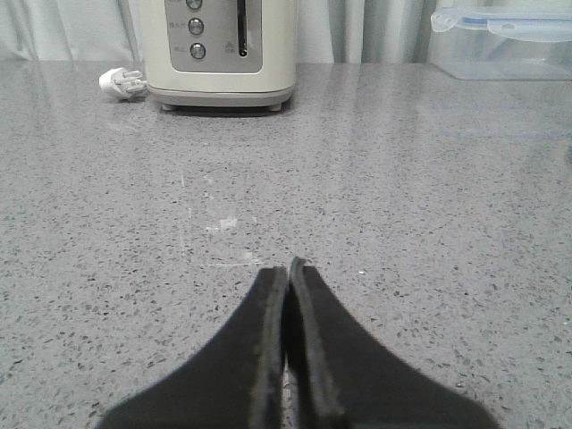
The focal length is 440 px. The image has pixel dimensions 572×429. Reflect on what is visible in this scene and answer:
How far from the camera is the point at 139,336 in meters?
0.185

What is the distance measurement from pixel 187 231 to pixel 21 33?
0.538 m

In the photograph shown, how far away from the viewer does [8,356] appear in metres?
0.174

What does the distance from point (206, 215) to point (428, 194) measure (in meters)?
0.149

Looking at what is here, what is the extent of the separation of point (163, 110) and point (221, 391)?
0.414m

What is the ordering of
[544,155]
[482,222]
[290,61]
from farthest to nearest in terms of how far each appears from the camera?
[290,61], [544,155], [482,222]

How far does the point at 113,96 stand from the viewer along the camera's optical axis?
460 mm

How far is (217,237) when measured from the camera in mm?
249

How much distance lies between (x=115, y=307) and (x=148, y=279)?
22 millimetres

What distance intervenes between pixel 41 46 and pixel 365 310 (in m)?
0.630

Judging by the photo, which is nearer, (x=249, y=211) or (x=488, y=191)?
(x=249, y=211)

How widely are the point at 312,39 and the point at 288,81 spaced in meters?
0.254

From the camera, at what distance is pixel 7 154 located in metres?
0.345

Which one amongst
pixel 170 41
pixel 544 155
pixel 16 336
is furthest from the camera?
pixel 170 41

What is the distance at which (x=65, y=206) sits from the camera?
0.276 m

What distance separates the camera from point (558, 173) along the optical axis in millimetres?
331

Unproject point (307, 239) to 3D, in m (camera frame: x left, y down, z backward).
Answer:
(-0.012, 0.025, -0.250)

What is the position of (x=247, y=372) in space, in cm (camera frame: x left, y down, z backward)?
(0.6, 2.8, -6.9)

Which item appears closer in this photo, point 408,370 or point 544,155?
point 408,370

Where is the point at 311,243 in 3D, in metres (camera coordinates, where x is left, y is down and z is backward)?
(-0.014, 0.027, -0.245)

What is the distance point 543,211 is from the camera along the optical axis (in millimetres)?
281

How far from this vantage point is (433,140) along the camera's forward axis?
384mm

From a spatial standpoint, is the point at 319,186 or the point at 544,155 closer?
the point at 319,186
